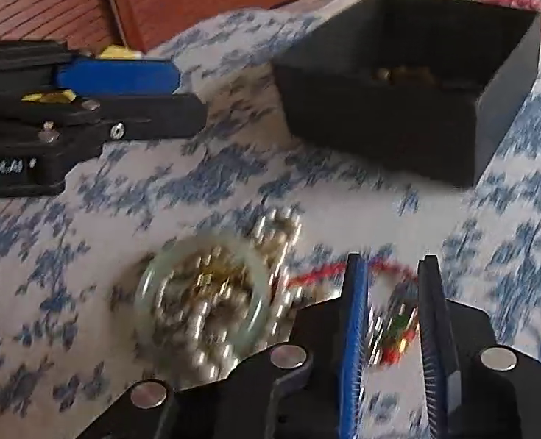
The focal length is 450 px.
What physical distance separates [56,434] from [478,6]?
1.161 feet

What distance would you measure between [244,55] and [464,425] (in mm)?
389

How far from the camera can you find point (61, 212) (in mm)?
302

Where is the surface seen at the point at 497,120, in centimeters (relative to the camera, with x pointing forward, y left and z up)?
(21.1, -11.7, 5.1)

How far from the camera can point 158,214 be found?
0.895 feet

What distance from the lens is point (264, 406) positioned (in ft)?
0.23

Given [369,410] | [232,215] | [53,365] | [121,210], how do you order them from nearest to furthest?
[369,410] → [53,365] → [232,215] → [121,210]

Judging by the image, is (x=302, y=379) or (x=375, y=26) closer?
(x=302, y=379)

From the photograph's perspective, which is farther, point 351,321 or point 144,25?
point 144,25

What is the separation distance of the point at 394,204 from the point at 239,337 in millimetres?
103

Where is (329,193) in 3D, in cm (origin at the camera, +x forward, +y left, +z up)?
(24.6, -3.2, 1.4)

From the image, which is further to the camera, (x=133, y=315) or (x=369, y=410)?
(x=133, y=315)

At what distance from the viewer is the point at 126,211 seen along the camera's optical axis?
0.28 meters

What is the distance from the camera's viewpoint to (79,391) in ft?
0.65

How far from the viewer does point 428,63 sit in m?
0.30

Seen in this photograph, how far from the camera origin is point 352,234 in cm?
22.1

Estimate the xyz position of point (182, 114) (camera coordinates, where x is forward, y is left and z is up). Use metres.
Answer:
(0.174, 0.036, 0.040)

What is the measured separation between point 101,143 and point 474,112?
155mm

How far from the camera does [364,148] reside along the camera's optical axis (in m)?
0.25

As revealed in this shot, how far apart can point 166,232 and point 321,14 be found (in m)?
0.94

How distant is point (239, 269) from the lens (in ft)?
0.68

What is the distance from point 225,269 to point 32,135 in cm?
11.3

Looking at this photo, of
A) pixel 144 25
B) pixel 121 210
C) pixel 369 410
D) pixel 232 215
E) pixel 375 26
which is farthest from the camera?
pixel 144 25
